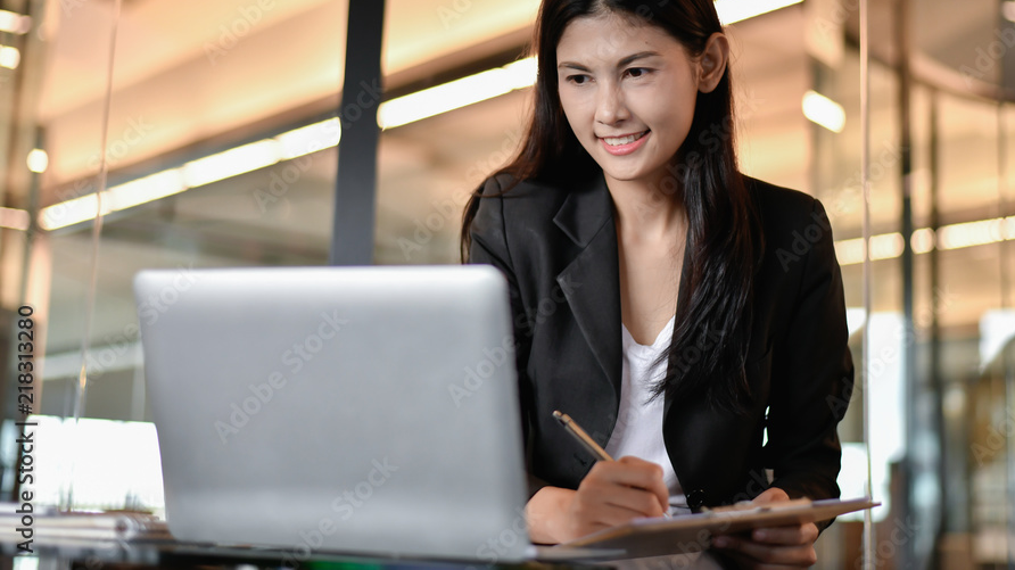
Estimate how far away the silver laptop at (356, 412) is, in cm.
79.3
